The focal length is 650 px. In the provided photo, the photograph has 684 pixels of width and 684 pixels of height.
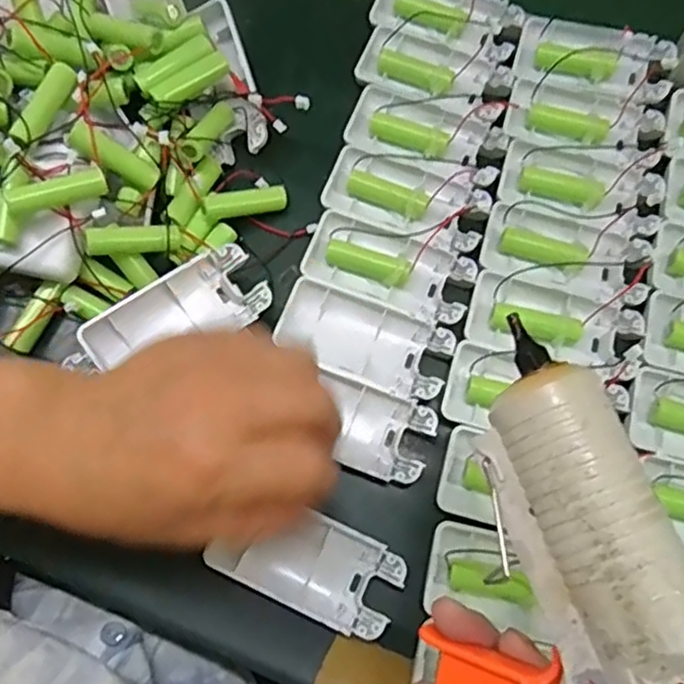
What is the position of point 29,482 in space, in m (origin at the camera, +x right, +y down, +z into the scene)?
(-0.121, 0.055, 0.251)

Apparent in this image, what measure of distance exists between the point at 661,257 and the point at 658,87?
0.109 m

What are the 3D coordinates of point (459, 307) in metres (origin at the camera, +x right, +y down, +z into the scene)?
(0.065, -0.019, 0.360)

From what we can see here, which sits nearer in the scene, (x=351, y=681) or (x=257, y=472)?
(x=257, y=472)

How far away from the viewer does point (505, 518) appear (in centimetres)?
22.0

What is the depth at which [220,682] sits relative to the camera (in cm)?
37.6

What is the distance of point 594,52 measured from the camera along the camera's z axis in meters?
0.404

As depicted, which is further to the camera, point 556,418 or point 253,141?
point 253,141

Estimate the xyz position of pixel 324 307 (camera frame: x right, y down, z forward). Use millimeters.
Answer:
(-10, -19, 367)

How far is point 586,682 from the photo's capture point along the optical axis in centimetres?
20.2

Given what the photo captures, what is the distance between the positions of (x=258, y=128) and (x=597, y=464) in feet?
0.906

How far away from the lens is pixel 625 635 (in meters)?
0.190

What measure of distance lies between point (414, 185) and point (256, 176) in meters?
0.096

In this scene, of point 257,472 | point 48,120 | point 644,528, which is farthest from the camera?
point 48,120

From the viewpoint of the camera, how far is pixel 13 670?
8.92 inches

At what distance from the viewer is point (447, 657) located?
23.8 cm

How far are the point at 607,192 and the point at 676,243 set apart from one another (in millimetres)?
49

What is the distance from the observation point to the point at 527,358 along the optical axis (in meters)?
0.230

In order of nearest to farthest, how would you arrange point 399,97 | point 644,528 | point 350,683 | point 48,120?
point 644,528
point 350,683
point 48,120
point 399,97

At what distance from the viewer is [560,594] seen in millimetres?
209

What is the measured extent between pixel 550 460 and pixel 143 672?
0.268 m

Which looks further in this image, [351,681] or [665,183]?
[665,183]

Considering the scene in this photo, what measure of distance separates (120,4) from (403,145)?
204 mm
